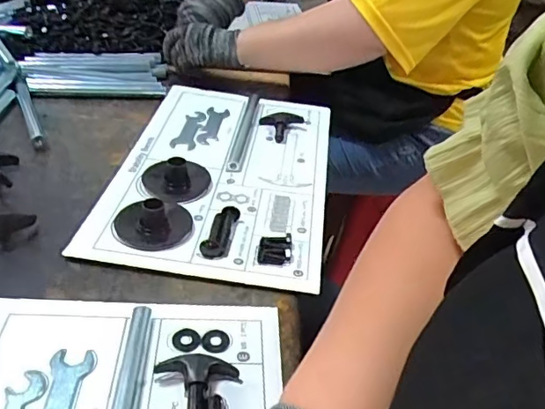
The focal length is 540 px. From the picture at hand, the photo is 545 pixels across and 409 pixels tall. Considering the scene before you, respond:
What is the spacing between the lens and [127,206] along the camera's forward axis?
1.725ft

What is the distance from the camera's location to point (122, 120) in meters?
0.69

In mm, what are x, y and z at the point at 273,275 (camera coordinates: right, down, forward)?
(1, 63, 474)

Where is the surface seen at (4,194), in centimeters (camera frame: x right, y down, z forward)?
(-26.0, -1.0, 52.1)

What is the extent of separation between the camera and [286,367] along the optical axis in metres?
0.40

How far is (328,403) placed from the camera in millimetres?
254

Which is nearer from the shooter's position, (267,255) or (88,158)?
(267,255)

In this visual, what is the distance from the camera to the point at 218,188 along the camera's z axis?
58.2 centimetres

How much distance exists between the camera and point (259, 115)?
0.73m

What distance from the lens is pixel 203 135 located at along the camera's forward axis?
26.36 inches

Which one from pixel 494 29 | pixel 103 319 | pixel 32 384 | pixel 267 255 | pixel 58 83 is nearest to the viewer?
pixel 32 384

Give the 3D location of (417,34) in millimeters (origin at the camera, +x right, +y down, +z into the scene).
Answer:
(198, -231, 731)

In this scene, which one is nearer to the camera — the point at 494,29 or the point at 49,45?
the point at 49,45

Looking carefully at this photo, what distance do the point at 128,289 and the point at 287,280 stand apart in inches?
5.36

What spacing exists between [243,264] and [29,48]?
0.52 meters

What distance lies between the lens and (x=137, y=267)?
467 mm

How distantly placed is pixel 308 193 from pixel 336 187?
38.1 centimetres

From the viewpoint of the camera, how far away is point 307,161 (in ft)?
2.10

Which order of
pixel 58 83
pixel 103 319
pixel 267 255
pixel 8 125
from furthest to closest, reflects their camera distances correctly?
1. pixel 58 83
2. pixel 8 125
3. pixel 267 255
4. pixel 103 319

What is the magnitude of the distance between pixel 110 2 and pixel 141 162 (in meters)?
0.41

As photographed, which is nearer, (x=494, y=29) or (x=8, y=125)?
(x=8, y=125)

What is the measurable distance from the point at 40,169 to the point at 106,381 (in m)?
0.28

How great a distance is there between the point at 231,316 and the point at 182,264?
74 millimetres
